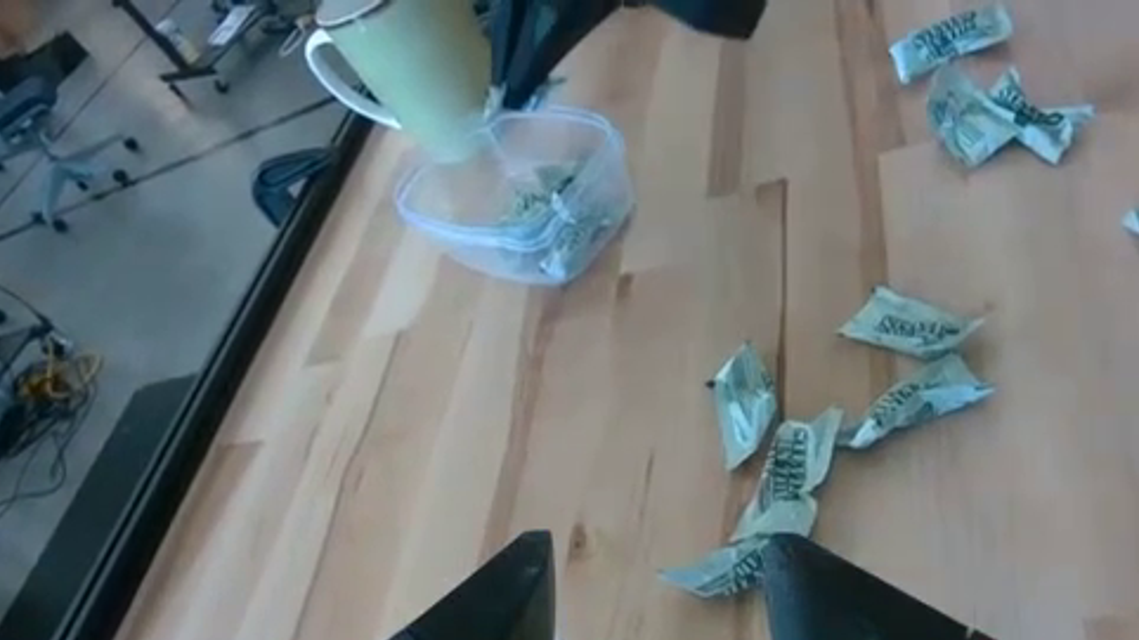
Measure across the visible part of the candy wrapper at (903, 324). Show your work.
Physical size ≈ 4.1 cm
Endpoints: (861, 310), (959, 344)
Size in the image = √((959 − 861)² + (344 − 310)²) = 104 px
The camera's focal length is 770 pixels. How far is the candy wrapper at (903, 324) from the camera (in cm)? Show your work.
Distance from the camera = focal length × physical size ÷ size in the image = 770 × 4.1 ÷ 104 = 30.4 cm
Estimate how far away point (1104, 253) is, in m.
0.283
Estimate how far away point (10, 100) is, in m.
3.549
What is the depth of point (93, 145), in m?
3.752
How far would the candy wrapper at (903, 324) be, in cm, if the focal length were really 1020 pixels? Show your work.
Distance from the camera = focal length × physical size ÷ size in the image = 1020 × 4.1 ÷ 104 = 40.2 cm
